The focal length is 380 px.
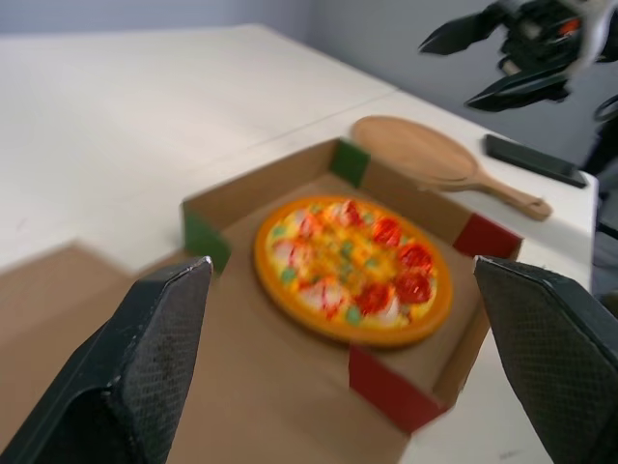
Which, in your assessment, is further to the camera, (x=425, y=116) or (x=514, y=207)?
(x=425, y=116)

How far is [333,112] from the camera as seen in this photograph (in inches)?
23.45

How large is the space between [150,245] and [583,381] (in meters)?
0.284

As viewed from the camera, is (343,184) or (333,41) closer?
(343,184)

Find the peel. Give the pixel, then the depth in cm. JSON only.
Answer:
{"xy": [415, 149], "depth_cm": 53.3}

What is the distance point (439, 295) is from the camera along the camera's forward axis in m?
0.311

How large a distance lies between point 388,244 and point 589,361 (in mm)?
282

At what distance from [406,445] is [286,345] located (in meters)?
0.094

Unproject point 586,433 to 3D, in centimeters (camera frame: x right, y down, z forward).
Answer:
(4.6, 3.3, 6.2)

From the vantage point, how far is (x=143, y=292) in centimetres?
7.4

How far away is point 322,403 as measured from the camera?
0.231 m

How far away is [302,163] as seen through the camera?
0.391 metres

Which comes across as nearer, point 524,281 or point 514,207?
point 524,281

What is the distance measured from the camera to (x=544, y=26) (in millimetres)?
277

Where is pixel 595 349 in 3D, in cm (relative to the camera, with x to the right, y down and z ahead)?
(4.6, 1.9, 6.0)

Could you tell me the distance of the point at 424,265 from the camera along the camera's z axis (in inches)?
13.01

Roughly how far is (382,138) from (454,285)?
0.258 meters

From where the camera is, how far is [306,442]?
0.211 meters
